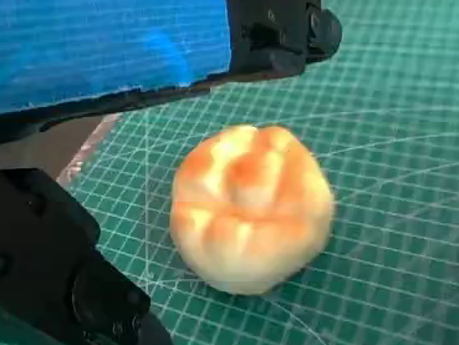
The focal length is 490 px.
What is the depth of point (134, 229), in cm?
25.8
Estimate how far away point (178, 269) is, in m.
0.237
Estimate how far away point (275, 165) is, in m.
0.207
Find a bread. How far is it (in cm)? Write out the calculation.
Pixel: (253, 202)
Edges: (179, 252), (317, 163)
Size in pixels = sqrt((317 - 179)^2 + (252 - 163)^2) = 164 px
Real size: about 7.1 cm
Depth = focal length * real size / size in pixels = 490 * 7.1 / 164 = 21.2 cm
